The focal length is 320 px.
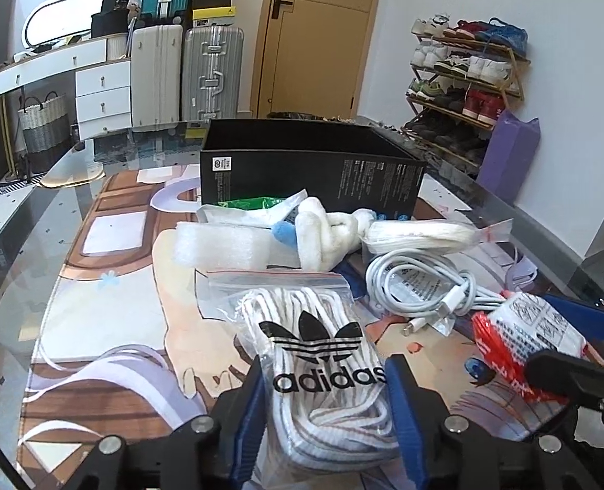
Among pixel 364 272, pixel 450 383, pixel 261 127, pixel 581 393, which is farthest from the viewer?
pixel 261 127

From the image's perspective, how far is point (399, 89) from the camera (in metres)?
2.15

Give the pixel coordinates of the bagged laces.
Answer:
(323, 366)

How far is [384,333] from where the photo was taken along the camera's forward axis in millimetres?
187

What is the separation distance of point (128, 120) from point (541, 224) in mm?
2339

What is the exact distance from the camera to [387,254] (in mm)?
181

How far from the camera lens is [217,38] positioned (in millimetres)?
1510

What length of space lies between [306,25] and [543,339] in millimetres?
2606

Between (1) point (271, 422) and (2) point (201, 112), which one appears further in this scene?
(2) point (201, 112)

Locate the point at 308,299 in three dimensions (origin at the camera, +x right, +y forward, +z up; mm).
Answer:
(3, 142, -24)

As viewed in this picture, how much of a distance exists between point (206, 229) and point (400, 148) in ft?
0.62

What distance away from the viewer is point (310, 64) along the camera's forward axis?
7.448 feet

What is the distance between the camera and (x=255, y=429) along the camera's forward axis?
0.265 ft

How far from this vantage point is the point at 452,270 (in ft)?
0.62

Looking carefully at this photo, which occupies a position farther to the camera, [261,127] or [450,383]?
[261,127]

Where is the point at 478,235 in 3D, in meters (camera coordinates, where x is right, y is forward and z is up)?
(0.107, 0.177, 0.008)

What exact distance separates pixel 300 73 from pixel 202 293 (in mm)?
2517

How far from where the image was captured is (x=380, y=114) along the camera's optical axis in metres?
2.39
